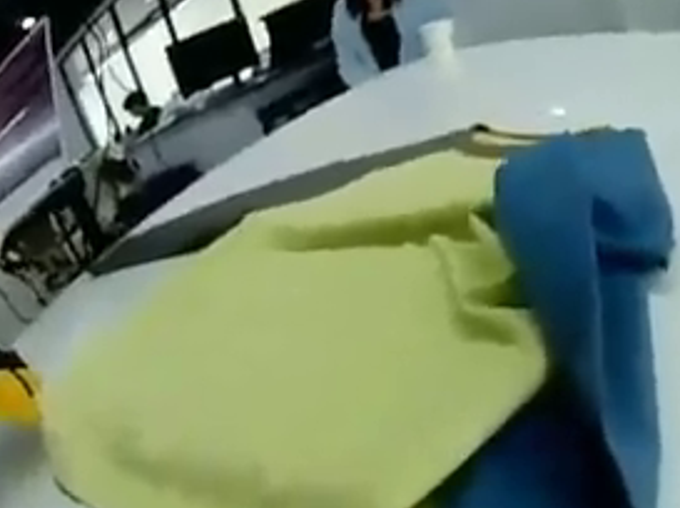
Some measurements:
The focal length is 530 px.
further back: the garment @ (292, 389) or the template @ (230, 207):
The template.
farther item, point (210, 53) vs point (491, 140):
Point (210, 53).
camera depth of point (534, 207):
18.6 centimetres.
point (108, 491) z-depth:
22.8 centimetres.
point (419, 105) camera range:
66.5 centimetres.
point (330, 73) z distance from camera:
243.9 centimetres.
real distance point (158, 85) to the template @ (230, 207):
540.1 centimetres.
